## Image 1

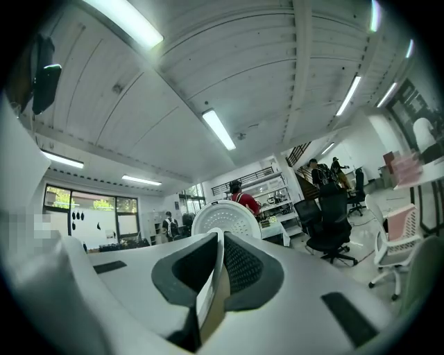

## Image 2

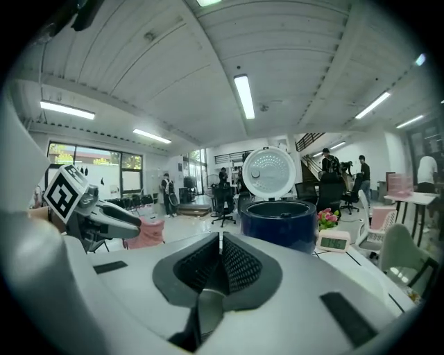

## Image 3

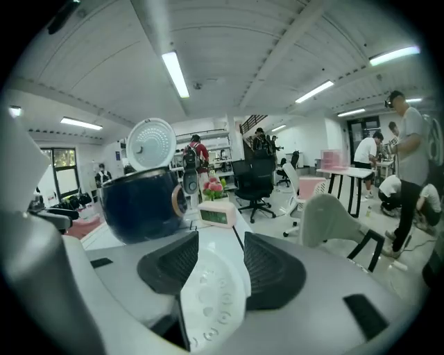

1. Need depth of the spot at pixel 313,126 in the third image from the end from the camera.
approx. 8.3 ft
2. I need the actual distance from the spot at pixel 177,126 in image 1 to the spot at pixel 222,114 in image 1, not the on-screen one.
approx. 2.9 ft
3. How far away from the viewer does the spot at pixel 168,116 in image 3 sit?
approx. 9.8 ft
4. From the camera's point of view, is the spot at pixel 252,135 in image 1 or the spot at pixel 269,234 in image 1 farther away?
the spot at pixel 252,135 in image 1
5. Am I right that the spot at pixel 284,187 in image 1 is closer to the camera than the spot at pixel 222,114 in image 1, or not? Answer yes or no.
no
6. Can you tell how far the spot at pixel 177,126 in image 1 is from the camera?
approx. 5.8 ft
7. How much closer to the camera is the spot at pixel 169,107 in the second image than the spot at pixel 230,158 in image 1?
4.0 ft
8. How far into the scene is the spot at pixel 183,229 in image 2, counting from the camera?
approx. 8.2 ft
